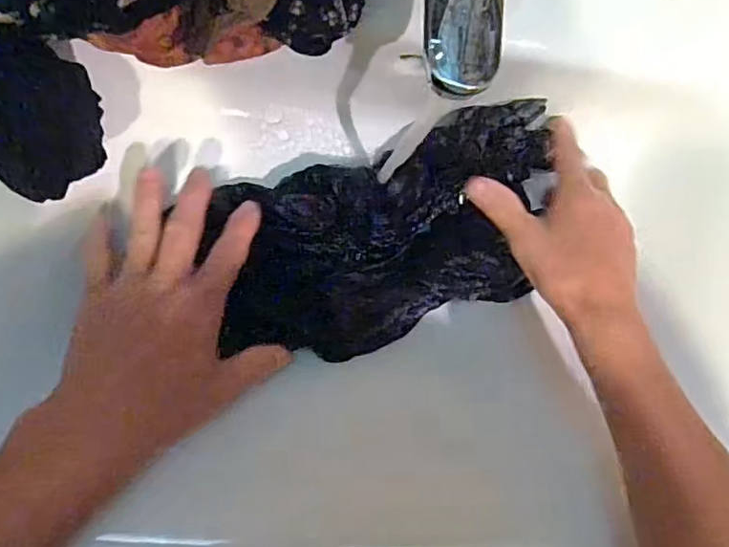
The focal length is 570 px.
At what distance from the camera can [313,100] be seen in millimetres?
418

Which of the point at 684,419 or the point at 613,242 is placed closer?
the point at 684,419

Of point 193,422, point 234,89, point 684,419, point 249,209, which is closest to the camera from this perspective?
point 684,419

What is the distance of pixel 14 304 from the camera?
0.32m

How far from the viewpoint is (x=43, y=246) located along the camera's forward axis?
1.067 feet

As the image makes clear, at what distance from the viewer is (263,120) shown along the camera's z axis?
413mm

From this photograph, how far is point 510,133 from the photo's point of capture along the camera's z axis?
1.314 feet

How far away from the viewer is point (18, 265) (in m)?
0.32

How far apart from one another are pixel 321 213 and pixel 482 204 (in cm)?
11.2

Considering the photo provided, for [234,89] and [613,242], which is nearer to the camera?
[613,242]

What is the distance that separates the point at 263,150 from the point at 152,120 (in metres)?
0.08

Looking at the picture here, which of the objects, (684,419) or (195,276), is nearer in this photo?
(684,419)

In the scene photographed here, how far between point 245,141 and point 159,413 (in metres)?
0.20

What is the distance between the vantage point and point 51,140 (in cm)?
28.4

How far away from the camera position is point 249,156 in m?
0.41

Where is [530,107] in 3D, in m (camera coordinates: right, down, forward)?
(0.110, -0.110, 0.373)

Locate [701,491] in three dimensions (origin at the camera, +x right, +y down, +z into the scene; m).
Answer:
(0.158, 0.101, 0.265)

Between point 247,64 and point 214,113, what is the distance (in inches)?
1.66

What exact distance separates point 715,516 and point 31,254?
371 millimetres

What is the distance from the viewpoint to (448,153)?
0.40 m

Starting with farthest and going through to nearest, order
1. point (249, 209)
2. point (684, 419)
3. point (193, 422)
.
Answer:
point (249, 209), point (193, 422), point (684, 419)

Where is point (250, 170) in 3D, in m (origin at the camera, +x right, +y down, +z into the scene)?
(-0.082, -0.075, 0.414)

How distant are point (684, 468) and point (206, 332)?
0.25 metres
